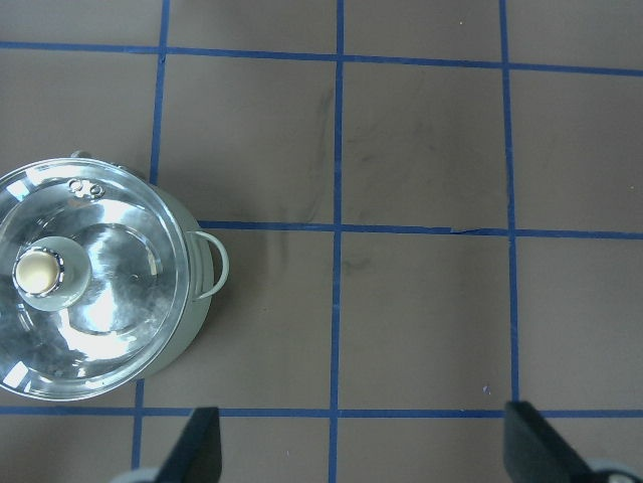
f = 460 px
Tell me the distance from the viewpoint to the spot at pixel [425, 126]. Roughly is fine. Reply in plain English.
The camera is 64 centimetres from the spot at pixel [425, 126].

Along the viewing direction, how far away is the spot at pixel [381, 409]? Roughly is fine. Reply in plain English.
About 60 centimetres.

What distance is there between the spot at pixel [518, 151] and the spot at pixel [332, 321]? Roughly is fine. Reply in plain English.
Somewhere around 35 centimetres.

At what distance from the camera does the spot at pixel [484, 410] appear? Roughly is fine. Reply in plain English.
60 centimetres from the camera.

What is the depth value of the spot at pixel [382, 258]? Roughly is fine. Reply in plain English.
That's 62 centimetres.

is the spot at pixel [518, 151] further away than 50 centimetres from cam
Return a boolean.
True

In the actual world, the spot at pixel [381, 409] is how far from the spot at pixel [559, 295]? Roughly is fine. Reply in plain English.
I'd say 28 centimetres.

